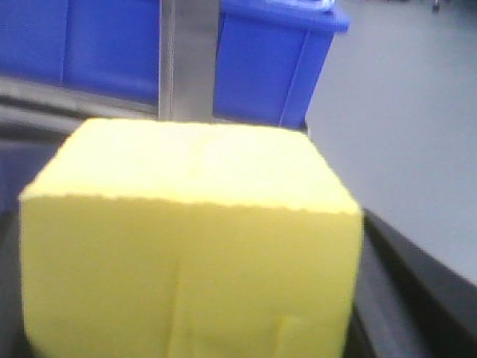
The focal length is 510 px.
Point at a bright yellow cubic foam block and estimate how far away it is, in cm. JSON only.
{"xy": [188, 247], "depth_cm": 7.5}
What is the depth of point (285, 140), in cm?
10.3
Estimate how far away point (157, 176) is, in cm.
8.0
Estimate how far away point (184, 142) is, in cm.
9.7
